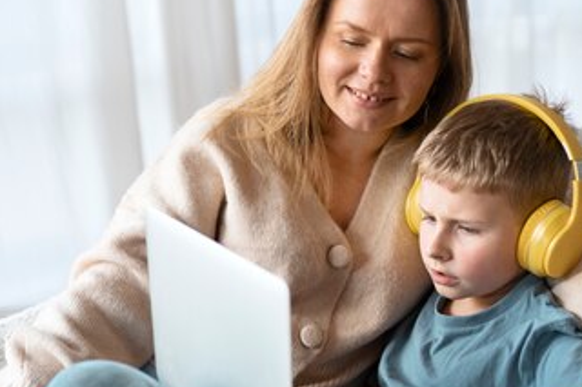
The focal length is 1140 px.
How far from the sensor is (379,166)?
154 cm

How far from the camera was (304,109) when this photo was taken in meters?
1.51

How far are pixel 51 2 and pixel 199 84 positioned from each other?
1.32 ft

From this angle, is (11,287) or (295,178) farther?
(11,287)

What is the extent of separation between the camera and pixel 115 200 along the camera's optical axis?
9.02 feet

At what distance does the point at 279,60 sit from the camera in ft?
5.05

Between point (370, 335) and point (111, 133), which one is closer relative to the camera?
point (370, 335)

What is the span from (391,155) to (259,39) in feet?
4.50

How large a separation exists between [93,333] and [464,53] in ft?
1.96

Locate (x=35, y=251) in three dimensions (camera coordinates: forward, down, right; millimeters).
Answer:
(2695, 137, -593)

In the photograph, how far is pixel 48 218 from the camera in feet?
8.79

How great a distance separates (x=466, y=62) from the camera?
152cm

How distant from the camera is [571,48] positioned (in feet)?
10.6

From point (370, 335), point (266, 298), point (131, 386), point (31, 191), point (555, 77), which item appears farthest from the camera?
point (555, 77)

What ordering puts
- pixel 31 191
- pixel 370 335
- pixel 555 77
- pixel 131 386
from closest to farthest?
pixel 131 386
pixel 370 335
pixel 31 191
pixel 555 77

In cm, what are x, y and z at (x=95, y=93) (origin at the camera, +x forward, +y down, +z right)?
(266, -23, -45)

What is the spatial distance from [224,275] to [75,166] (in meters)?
1.71

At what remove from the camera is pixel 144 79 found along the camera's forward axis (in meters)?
2.77

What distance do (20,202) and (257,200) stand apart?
1257 millimetres

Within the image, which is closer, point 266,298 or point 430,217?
point 266,298

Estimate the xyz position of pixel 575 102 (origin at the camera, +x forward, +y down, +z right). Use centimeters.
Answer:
(326, -26, 82)

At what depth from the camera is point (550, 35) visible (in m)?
3.18

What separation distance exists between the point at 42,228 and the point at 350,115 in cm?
138
